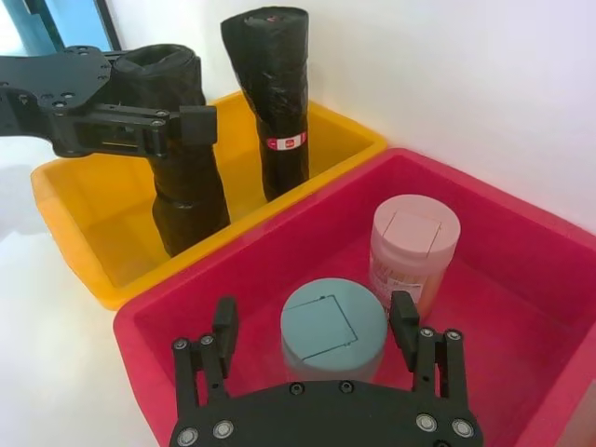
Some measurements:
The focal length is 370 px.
Question: Give me the depth of the red-and-white label at (287, 142).
Answer: 29.1 centimeters.

Question: Find the distance between the pink-lidded jar at (413, 238) and the red-and-white label at (287, 142).
Answer: 13.6 centimeters.

Question: Tell me how far into the scene the blue-lidded jar at (333, 331) sits, measured from the camera.
Answer: 16.1 centimeters.

Question: Determine the distance from pixel (164, 205) to the blue-lidded jar at (333, 331).
Answer: 16.2 centimeters.

Question: pixel (490, 247) further than 10 centimeters from cam
Answer: Yes.

